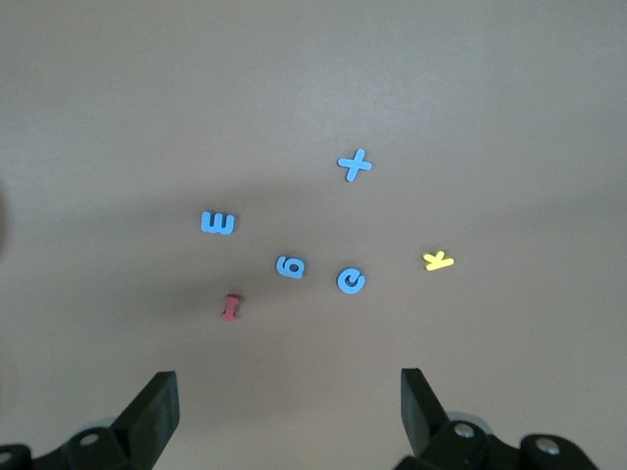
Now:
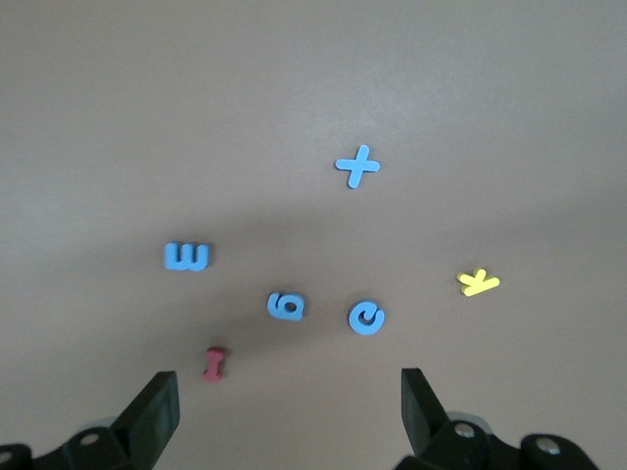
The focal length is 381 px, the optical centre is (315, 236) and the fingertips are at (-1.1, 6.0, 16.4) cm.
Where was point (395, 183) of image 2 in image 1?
[382, 180]
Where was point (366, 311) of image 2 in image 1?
[351, 275]
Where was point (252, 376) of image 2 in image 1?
[259, 319]
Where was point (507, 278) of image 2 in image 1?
[460, 259]
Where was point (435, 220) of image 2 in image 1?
[410, 211]
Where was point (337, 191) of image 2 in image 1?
[337, 182]
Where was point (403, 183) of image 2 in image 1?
[388, 180]
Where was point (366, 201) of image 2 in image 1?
[359, 192]
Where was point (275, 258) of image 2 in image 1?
[285, 230]
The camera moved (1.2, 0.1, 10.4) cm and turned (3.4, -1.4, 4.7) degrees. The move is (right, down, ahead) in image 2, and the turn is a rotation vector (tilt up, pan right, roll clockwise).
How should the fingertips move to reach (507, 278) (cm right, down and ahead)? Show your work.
Match in image 1: (460, 259)
Lens distortion: small
With the camera's turn undone = (460, 259) rotated by (-3.4, 1.4, -4.7) degrees = (474, 270)
Parallax in x = 474 - 507 = -33 px
Pixels from centre = 474 - 315 = 159 px
Depth = (focal length * move right - pixels from centre * move ahead) / parallax = (381 * 1.2 - 159 * 10.4) / (-33) = (457.2 - 1653.6) / (-33) = -1196.4 / (-33) = 36.3 cm
Right of the camera ≈ 18.5 cm
Down from the camera ≈ 4.0 cm
Offset = (right, down, depth) - fingertips = (18.5, 4.0, 36.3) - (-1.1, 6.0, 16.4) = (19.6, -2.0, 19.9) cm
If I closed now, would that point be between the fingertips? no
